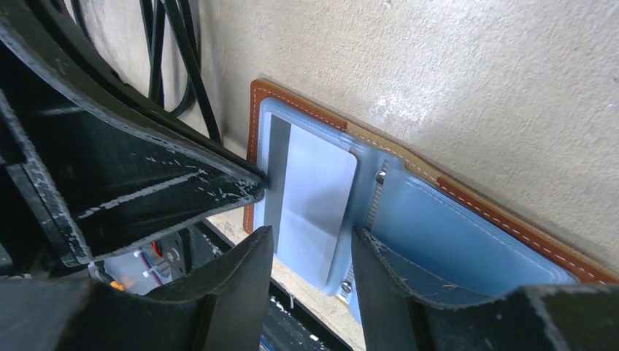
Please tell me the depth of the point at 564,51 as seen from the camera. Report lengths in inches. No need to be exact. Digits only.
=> 3
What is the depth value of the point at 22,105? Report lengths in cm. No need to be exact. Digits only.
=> 10
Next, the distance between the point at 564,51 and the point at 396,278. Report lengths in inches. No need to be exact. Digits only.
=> 3
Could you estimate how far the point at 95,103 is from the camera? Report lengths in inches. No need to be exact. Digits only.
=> 4
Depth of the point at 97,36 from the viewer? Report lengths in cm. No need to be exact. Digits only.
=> 27
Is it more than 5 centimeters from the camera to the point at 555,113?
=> Yes.
